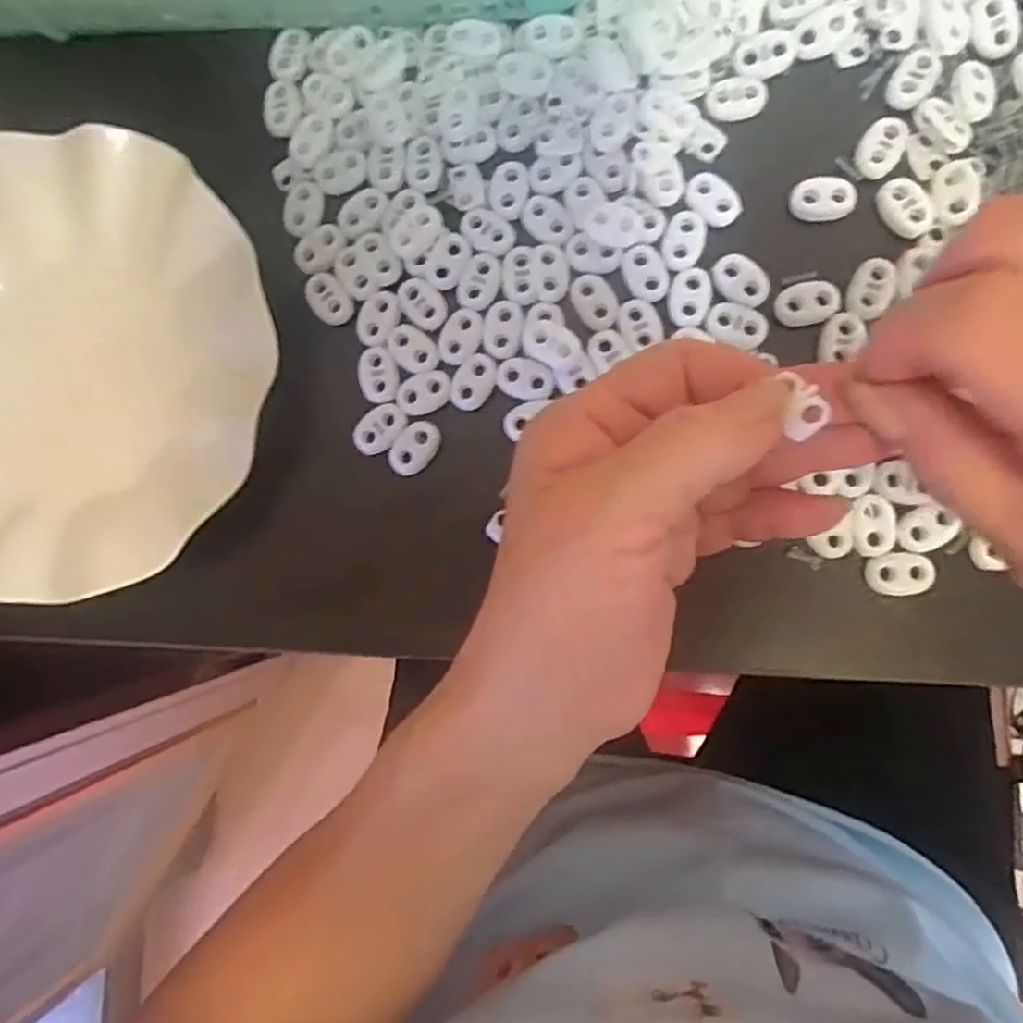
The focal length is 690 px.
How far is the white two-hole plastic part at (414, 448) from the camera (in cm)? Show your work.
Edges: (433, 423), (395, 473)
Actual size ≈ 2.4 cm
Size in the image = √((433 - 395)² + (473 - 423)²) = 63 px
Distance from the camera = focal length · actual size / size in the image = 690 · 2.4 / 63 = 26.3 cm
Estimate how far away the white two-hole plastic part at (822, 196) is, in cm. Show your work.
Edges: (788, 200), (857, 200)
Actual size ≈ 2.6 cm
Size in the image = 857 - 788 = 69 px
Distance from the camera = focal length · actual size / size in the image = 690 · 2.6 / 69 = 26.0 cm
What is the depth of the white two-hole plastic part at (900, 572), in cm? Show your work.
Edges: (863, 574), (936, 574)
Actual size ≈ 2.6 cm
Size in the image = 936 - 863 = 73 px
Distance from the camera = focal length · actual size / size in the image = 690 · 2.6 / 73 = 24.6 cm
